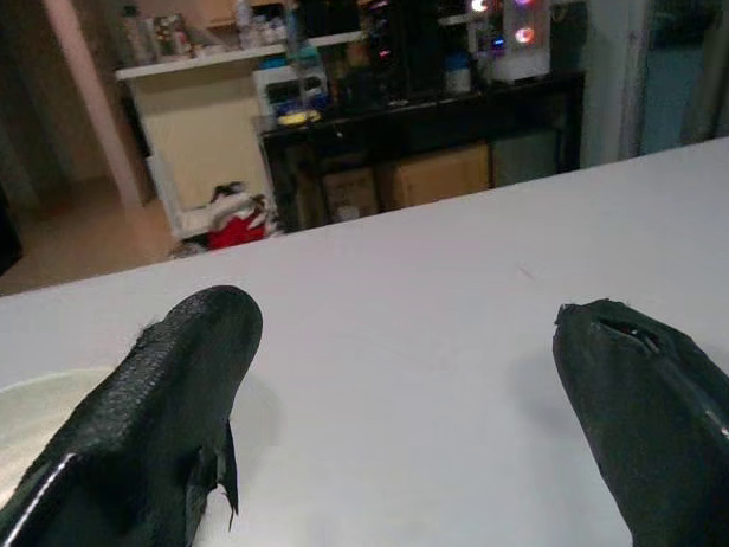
1. How much farther from the viewer is point x=473, y=362 than point x=353, y=491, in centimetres? Answer in JSON.
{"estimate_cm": 7.9}
2. Compute the norm of the vector from point x=489, y=507 to point x=647, y=394. Give it in centimetres. Answer in JSON.
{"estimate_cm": 18.5}
3. Tell me the distance from the viewpoint to point x=489, y=507. Give it in centimetres. Answer in JSON.
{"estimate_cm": 23.0}
4. So is point x=683, y=353 further from the camera than 10 centimeters, would you say? Answer in JSON.
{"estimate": false}
5. distance camera point x=647, y=394
Give it in centimetres. Answer in JSON.
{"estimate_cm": 7.2}
6. At what distance from the camera does point x=666, y=362 appear, in centimetres? Answer in JSON.
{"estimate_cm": 7.0}
7. What's the camera depth reading for point x=179, y=506, in centimetres? Answer in JSON.
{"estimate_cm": 6.9}
8. Estimate how far point x=353, y=491 lies from point x=179, y=506 in the physical scene. Give it in centimetres. Answer in JSON.
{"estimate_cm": 20.0}
